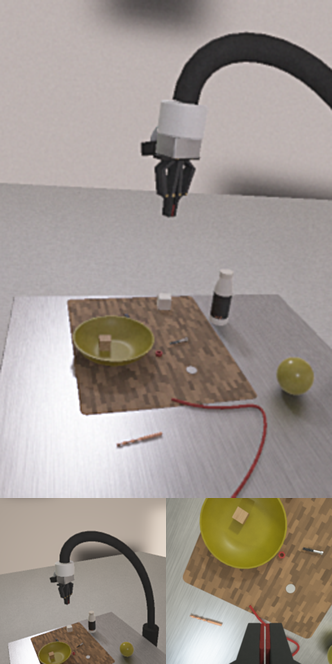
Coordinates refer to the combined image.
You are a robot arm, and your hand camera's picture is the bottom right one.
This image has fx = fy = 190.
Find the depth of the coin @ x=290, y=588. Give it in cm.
39.3
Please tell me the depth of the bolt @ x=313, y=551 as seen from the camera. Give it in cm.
36.3
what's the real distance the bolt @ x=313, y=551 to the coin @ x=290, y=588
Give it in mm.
91
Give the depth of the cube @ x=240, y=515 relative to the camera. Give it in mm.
344
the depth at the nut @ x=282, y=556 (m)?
0.373
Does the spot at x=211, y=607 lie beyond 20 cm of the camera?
Yes.
